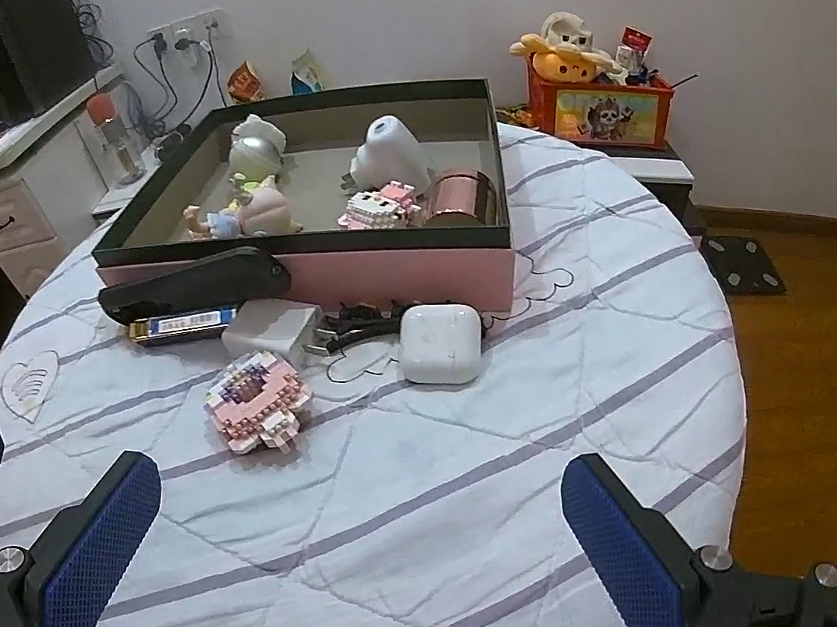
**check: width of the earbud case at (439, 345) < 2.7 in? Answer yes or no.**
Yes.

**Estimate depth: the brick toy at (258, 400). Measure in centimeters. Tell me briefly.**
The brick toy at (258, 400) sits 23.3 cm from the camera.

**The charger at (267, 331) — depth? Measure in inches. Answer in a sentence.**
From where the picture was taken, the charger at (267, 331) is about 10.6 in away.

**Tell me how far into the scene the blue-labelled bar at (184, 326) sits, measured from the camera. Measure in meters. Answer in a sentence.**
The distance between the lens and the blue-labelled bar at (184, 326) is 0.292 m.

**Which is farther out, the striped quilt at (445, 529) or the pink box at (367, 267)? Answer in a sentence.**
Of the striped quilt at (445, 529) and the pink box at (367, 267), the one with the larger depth is the pink box.

